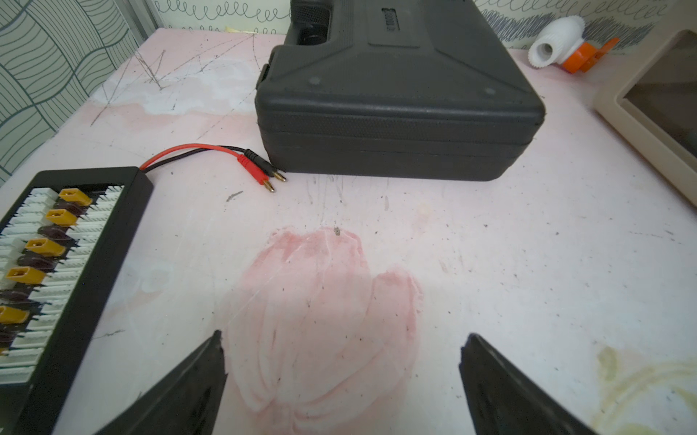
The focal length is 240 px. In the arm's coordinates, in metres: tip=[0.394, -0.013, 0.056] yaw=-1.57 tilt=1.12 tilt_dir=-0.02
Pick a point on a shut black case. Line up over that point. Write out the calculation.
Shut black case: pixel (396, 112)
Where the gripper would land: (341, 365)
Gap right in the image ~ 0.032 m
Gap up in the image ~ 0.117 m
Image right, in the arm's axes = (cos(yaw), sin(yaw)) = (cos(-1.57), sin(-1.57)) = (0.001, -1.000)
Image up, in the arm's axes = (-sin(yaw), cos(yaw)) = (1.000, 0.001)
Move = gap right * image right + gap up * image up = 0.032 * (0.001, -1.000) + 0.117 * (1.000, 0.001) = (0.117, -0.032) m
Goal = tip + move = (0.394, -0.013) + (0.117, -0.032) = (0.511, -0.045) m
Distance to move = sqrt(0.117**2 + (-0.032)**2) = 0.121 m
Lined up to begin with (within 0.02 m)? 0.121 >= 0.02, so no
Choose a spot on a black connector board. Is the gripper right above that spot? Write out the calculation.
Black connector board: pixel (56, 264)
Where the gripper would land: (341, 365)
Gap right in the image ~ -0.156 m
Gap up in the image ~ 0.042 m
Image right, in the arm's axes = (cos(yaw), sin(yaw)) = (cos(-1.57), sin(-1.57)) = (0.001, -1.000)
Image up, in the arm's axes = (-sin(yaw), cos(yaw)) = (1.000, 0.001)
Move = gap right * image right + gap up * image up = -0.156 * (0.001, -1.000) + 0.042 * (1.000, 0.001) = (0.042, 0.156) m
Goal = tip + move = (0.394, -0.013) + (0.042, 0.156) = (0.436, 0.143) m
Distance to move = sqrt(0.042**2 + 0.156**2) = 0.162 m
Lined up (within 0.02 m)? 0.162 >= 0.02, so no
